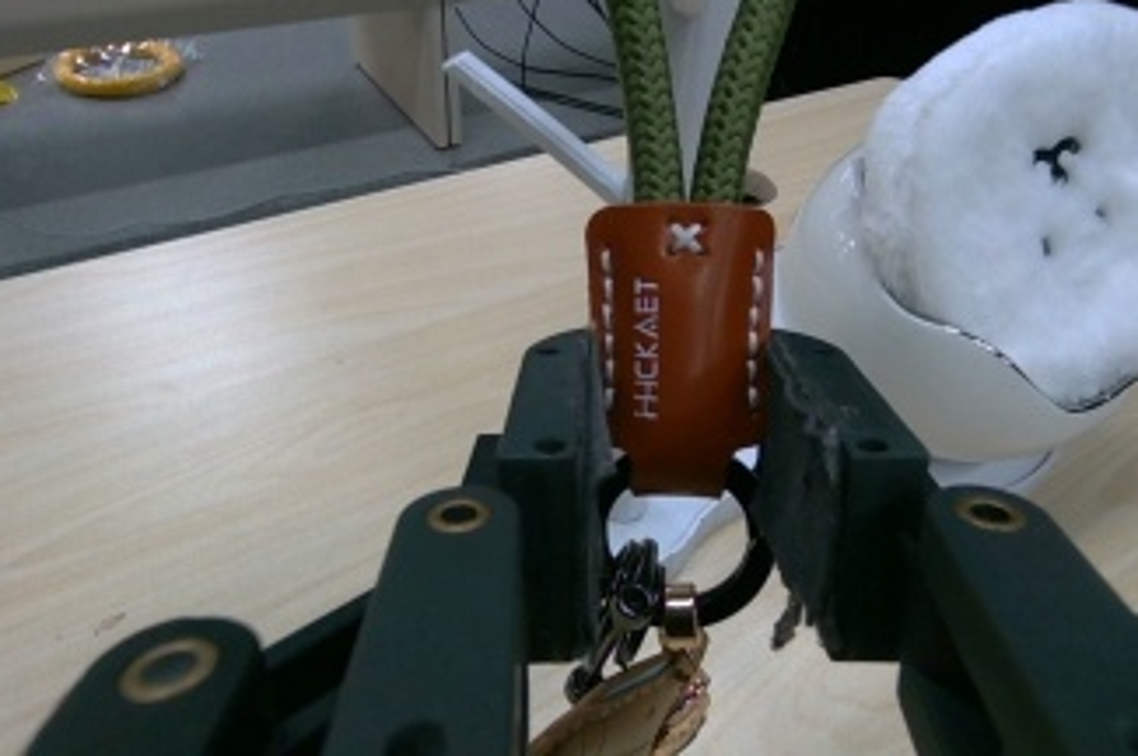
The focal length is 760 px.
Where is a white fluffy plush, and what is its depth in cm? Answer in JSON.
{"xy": [1066, 162], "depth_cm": 25.4}
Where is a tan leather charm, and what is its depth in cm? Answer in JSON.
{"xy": [677, 253], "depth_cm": 8.5}
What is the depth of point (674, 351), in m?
0.087
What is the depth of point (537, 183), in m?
0.454
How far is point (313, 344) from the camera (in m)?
0.334
